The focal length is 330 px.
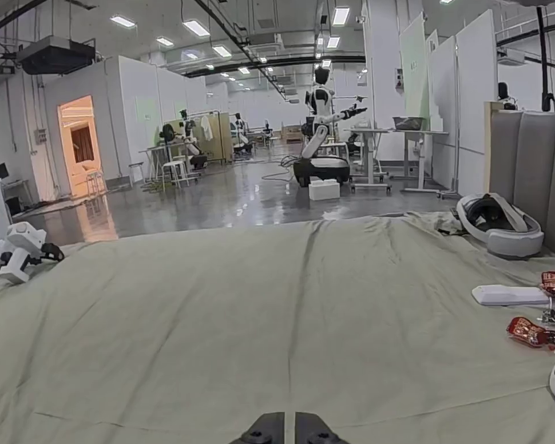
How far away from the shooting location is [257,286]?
0.614 metres

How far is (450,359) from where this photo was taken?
361mm

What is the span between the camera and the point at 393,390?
32.7 centimetres

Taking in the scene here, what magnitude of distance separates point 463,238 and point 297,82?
694.3 centimetres

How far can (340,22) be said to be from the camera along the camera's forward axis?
637.8 cm

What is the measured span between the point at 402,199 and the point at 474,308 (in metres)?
3.092

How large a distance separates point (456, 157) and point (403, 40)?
6.593 ft

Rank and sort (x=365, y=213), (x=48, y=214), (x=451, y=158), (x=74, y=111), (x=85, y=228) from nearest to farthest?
(x=365, y=213) → (x=451, y=158) → (x=85, y=228) → (x=48, y=214) → (x=74, y=111)

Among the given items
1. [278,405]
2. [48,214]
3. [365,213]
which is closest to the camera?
[278,405]

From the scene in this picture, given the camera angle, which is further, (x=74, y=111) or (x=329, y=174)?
(x=74, y=111)

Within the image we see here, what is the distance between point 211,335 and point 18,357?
369 millimetres

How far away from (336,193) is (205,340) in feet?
10.323

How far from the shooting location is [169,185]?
5775 mm

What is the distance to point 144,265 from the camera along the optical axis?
0.785 m

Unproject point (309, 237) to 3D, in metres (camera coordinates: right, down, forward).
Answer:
(0.084, 0.039, 0.864)

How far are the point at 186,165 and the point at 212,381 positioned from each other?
5955 millimetres

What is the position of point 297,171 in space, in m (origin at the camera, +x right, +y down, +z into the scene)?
(0.257, -0.650, 4.195)

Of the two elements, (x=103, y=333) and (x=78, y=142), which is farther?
(x=78, y=142)

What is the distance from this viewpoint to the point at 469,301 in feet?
1.587

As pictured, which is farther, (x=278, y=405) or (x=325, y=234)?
(x=325, y=234)

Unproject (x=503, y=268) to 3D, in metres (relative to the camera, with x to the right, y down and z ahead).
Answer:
(0.483, 0.079, 0.583)

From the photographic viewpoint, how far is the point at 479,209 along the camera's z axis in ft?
2.622

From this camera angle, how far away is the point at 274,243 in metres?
0.848
